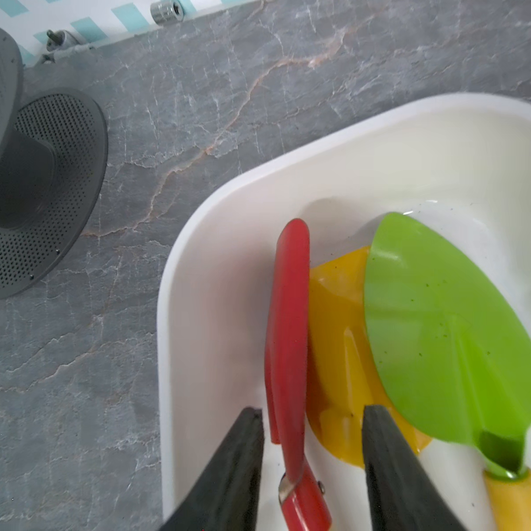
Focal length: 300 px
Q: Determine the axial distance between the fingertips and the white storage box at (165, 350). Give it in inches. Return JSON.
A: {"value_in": 0.9}
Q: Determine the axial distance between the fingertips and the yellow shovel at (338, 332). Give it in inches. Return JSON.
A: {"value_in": 1.9}
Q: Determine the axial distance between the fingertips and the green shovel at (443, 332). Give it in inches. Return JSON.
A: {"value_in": 1.3}
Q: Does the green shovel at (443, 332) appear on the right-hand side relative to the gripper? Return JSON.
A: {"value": true}
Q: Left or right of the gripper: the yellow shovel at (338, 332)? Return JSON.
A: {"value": "right"}
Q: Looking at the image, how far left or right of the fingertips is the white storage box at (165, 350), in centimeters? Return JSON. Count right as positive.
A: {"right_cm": -5.4}
